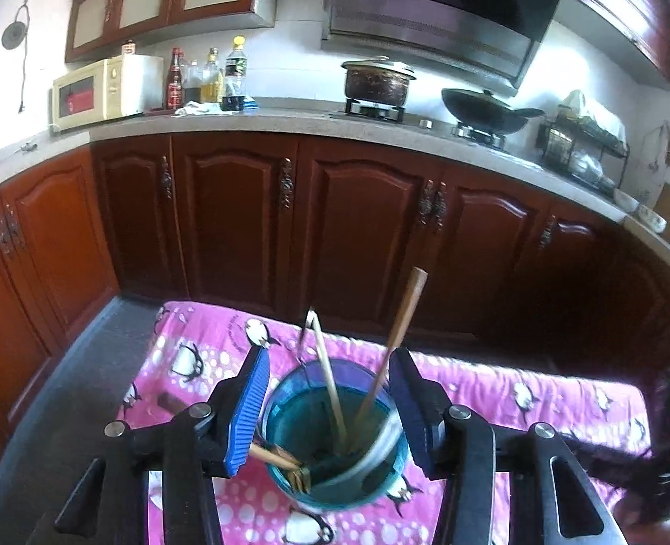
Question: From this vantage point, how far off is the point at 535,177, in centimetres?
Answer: About 71.3 centimetres

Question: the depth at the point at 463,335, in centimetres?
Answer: About 108.1 centimetres

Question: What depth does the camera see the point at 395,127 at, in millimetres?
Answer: About 740 millimetres

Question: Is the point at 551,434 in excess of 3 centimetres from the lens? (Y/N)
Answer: Y

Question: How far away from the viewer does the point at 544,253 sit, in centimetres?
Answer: About 85.2 centimetres

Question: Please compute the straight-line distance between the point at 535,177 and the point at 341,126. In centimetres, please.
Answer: About 58.3 centimetres

